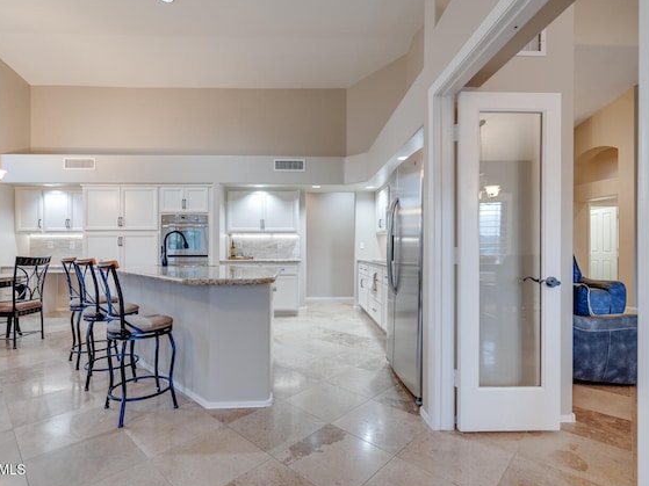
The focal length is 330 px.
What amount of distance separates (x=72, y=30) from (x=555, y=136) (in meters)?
6.04

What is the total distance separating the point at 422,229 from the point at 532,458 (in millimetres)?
1514

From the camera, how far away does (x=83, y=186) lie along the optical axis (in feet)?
17.6

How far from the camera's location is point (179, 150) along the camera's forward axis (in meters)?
5.80

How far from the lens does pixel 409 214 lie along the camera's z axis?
2.79 meters

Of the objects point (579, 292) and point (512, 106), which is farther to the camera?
point (579, 292)

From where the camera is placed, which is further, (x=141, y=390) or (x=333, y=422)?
(x=141, y=390)

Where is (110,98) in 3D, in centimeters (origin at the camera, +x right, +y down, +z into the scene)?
(-377, -256, 576)

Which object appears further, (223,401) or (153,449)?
(223,401)

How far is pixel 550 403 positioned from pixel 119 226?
5944 mm

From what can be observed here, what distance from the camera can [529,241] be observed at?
2.31 metres

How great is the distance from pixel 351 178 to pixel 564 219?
3.51 meters

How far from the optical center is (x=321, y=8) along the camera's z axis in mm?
4230

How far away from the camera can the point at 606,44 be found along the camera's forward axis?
4.48 m

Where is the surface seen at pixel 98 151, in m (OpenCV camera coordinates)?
(-3.97, -1.61, 5.71)

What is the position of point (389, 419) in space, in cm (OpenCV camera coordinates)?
(45, 123, 234)

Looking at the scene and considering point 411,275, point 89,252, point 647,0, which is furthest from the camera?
point 89,252

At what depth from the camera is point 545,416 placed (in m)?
2.22

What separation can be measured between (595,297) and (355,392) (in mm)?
2258

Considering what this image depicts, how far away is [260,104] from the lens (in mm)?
5918

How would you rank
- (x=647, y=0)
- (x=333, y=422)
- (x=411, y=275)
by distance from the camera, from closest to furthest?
(x=647, y=0)
(x=333, y=422)
(x=411, y=275)

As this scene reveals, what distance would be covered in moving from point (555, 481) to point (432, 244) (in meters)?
1.40

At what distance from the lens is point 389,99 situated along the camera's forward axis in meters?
5.51
